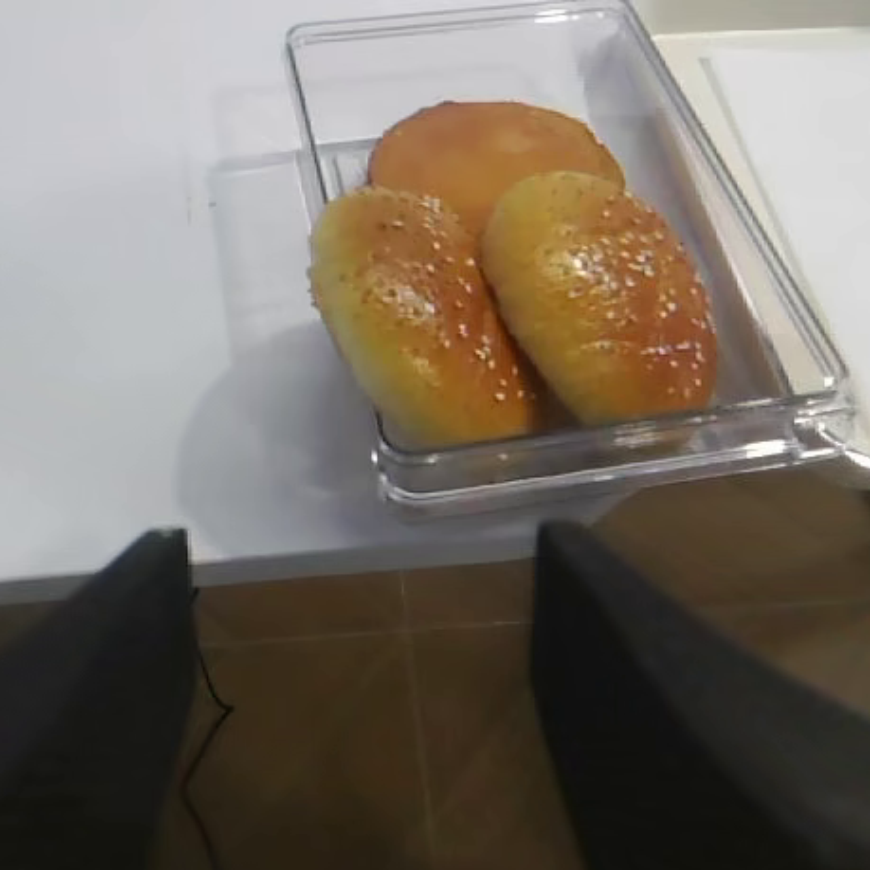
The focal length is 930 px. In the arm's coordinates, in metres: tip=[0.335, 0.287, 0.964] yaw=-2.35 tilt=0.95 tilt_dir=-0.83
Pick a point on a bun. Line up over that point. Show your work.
Bun: at (594, 279)
Spot straight below the gripper: (324, 822)
Gap right in the image: about 0.072 m
Gap up in the image: about 0.128 m
Image right, in the arm's axes = (cos(yaw), sin(yaw)) = (cos(-2.35), sin(-2.35)) = (-0.703, -0.711)
Image up, in the arm's axes = (-sin(yaw), cos(yaw)) = (0.711, -0.703)
Move = gap right * image right + gap up * image up = 0.072 * (-0.703, -0.711) + 0.128 * (0.711, -0.703) = (0.040, -0.141) m
New position = tip + move = (0.335, 0.287) + (0.040, -0.141) = (0.375, 0.146) m
Distance to move = sqrt(0.040^2 + (-0.141)^2) = 0.147 m
Lined up to begin with (within 0.02 m)? 0.147 >= 0.02, so no
